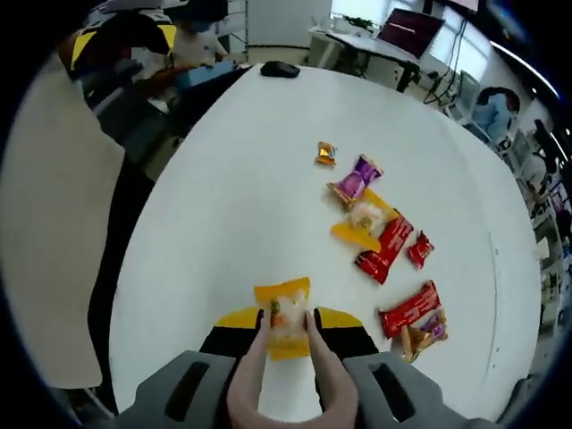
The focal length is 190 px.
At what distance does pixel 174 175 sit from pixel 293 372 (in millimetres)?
263

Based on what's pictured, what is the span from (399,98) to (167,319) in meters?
0.653

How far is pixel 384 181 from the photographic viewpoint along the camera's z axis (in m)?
0.228

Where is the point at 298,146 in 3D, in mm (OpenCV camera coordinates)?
(14, -103, 244)

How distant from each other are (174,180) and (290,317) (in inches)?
8.39

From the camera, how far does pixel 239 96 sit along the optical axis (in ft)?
1.007

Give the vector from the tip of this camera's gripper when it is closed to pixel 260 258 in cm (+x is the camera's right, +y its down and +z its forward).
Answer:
(-3.8, -2.0, 4.7)

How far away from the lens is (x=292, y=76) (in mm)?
356

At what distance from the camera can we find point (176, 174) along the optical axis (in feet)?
0.704

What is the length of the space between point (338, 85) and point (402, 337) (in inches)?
19.52

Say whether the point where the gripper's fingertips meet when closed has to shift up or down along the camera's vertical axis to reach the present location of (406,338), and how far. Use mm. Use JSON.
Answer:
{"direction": "down", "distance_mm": 56}

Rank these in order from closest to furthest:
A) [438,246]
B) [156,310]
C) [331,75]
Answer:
[156,310] < [438,246] < [331,75]

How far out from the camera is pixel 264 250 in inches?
7.05

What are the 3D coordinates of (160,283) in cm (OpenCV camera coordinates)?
(-13.2, 6.4, 15.5)

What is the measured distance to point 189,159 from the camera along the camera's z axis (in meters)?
0.227

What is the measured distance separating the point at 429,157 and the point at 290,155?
26.5 cm

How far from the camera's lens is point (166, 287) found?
0.154 m

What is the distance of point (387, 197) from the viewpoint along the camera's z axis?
0.710 ft

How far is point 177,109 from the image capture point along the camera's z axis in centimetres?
63.7

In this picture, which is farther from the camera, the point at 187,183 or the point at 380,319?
the point at 187,183

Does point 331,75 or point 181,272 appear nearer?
point 181,272

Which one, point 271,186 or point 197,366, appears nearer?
point 197,366

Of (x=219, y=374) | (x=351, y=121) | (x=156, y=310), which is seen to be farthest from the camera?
(x=351, y=121)

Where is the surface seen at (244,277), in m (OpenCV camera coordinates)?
(-0.041, 0.052, 0.167)

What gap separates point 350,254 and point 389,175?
13.5 cm

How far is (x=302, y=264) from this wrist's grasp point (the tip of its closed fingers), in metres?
0.050

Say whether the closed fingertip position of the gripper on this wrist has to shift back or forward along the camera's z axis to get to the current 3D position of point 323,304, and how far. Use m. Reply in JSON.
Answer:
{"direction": "forward", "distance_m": 0.032}
